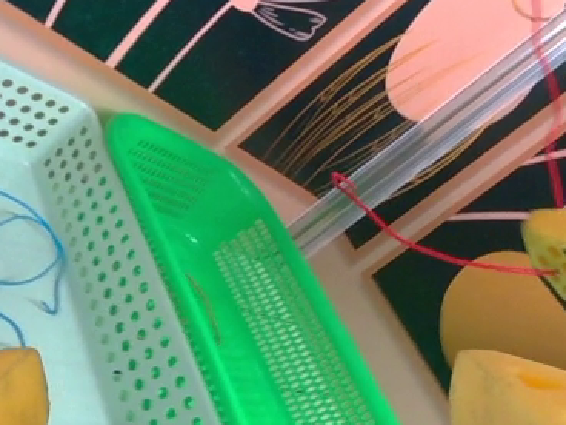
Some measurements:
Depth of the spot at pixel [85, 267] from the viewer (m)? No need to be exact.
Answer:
~0.47 meters
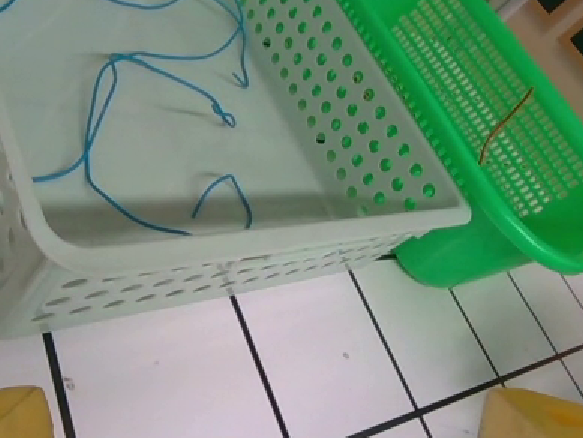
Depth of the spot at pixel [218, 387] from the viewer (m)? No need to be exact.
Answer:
~0.27 meters
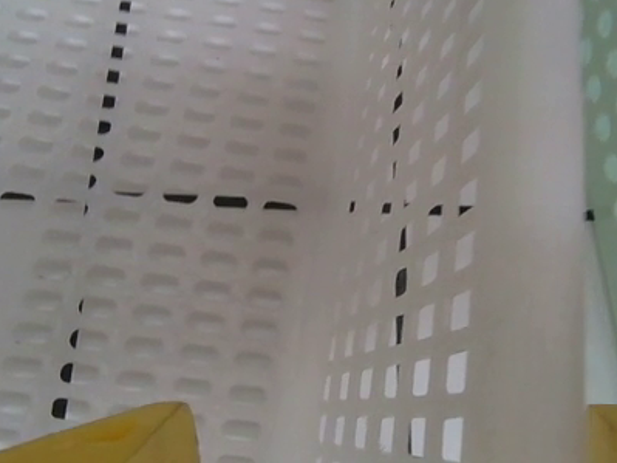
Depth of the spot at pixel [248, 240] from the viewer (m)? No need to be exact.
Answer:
~0.19 meters
